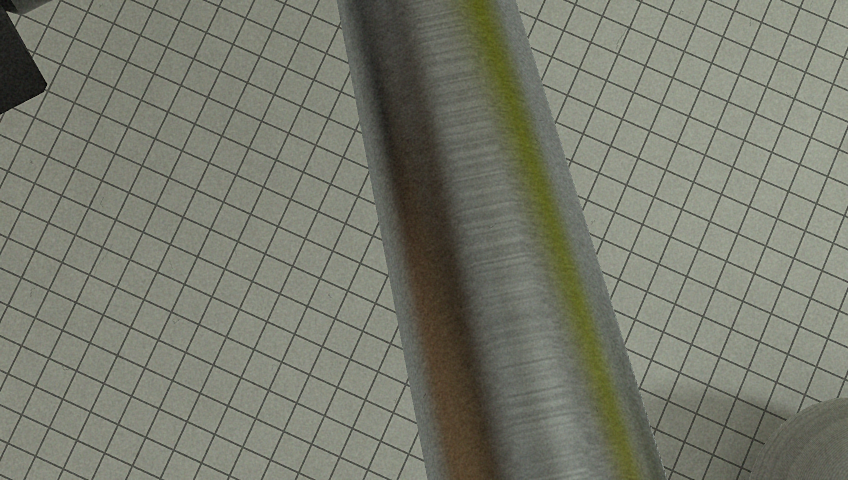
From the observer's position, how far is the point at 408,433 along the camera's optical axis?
38.9cm

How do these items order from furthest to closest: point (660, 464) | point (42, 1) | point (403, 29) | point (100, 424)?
1. point (100, 424)
2. point (42, 1)
3. point (403, 29)
4. point (660, 464)

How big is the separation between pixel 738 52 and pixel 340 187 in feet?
0.511

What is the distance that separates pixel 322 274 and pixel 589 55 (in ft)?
0.418

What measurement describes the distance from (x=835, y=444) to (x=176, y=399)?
0.727ft

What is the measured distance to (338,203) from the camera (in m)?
0.398

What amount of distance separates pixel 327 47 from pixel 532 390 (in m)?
0.253

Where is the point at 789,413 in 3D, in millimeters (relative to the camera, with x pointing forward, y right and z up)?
(390, 131, -62)

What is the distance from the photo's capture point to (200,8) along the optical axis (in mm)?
406

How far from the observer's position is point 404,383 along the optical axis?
15.39 inches

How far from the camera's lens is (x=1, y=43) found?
26.9 cm

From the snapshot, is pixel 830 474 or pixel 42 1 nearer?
pixel 42 1

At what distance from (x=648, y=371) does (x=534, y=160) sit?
0.205 m

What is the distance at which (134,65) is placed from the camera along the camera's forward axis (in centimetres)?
40.4

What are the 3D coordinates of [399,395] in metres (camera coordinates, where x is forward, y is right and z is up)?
(0.390, -0.009, -0.056)

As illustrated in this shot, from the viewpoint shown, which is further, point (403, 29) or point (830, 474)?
point (830, 474)

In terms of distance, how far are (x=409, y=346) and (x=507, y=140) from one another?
43 millimetres

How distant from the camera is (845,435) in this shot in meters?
0.332

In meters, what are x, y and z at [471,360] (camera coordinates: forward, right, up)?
(0.183, 0.008, -0.020)

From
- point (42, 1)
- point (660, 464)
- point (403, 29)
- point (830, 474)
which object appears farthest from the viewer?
point (830, 474)

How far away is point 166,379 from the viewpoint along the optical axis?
0.391m

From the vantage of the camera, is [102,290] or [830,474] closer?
[830,474]

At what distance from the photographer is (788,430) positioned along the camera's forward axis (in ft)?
1.144
